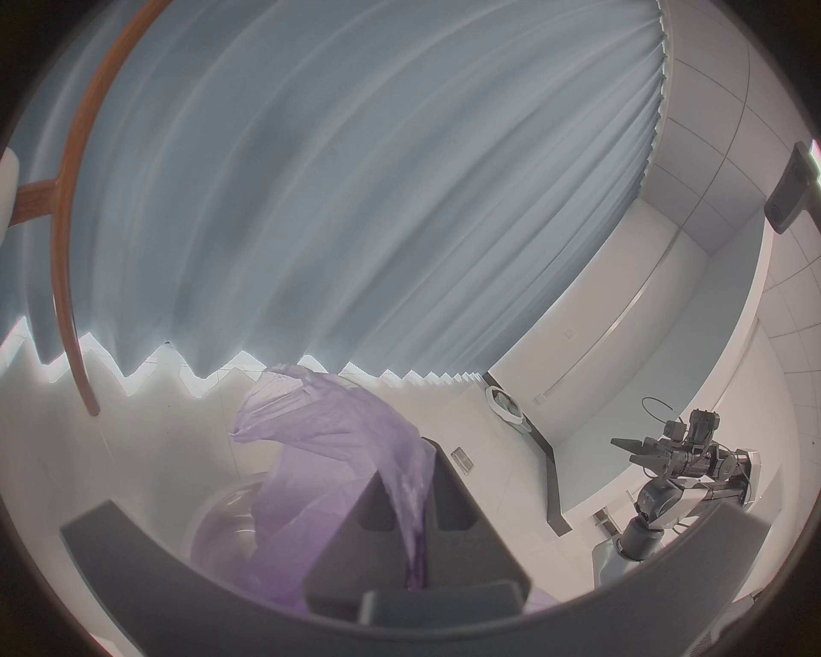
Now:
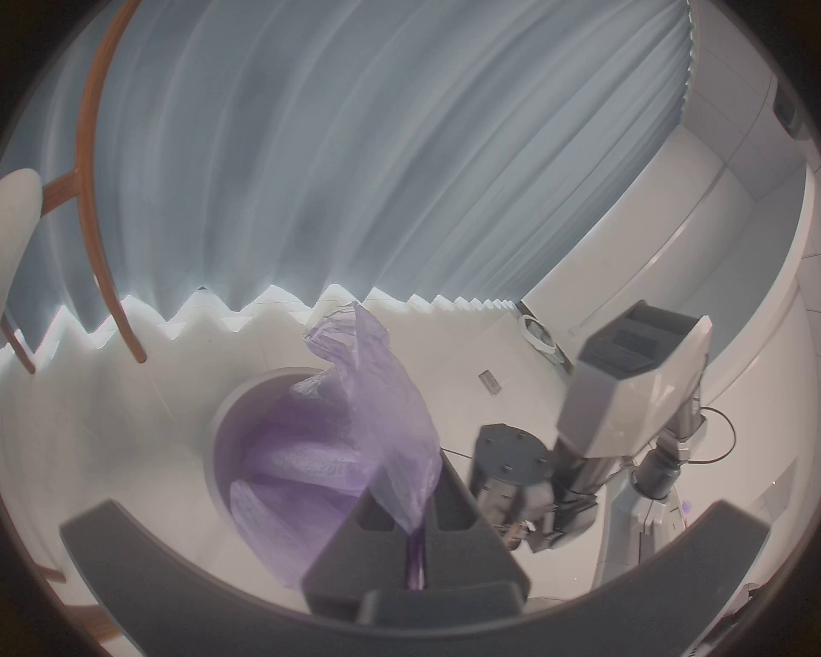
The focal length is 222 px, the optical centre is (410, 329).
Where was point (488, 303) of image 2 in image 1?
[457, 377]
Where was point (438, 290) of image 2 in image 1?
[411, 365]
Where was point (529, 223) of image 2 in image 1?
[500, 303]
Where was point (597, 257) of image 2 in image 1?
[560, 329]
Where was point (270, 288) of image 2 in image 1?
[240, 354]
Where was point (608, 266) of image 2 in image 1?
[570, 337]
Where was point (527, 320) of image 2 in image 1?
[494, 391]
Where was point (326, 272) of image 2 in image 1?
[303, 343]
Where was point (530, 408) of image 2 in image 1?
[503, 482]
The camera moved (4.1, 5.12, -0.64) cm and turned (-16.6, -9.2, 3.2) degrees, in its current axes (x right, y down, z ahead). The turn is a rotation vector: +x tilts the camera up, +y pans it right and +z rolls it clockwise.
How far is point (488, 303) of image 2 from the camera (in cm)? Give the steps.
Match in image 1: (457, 377)
Lens distortion: small
Without the rotation = (457, 377) rotated by (16.6, 9.2, -3.2) degrees = (496, 309)
Shift in x = 496 − 488 = 8 px, too small to triangulate
Depth ≈ 167.1 cm
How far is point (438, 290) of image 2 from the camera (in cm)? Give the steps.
Match in image 1: (411, 365)
Lens distortion: small
Without the rotation = (411, 365) rotated by (16.6, 9.2, -3.2) degrees = (447, 299)
Shift in x = 447 − 438 = 9 px, too small to triangulate
Depth ≈ 104.8 cm
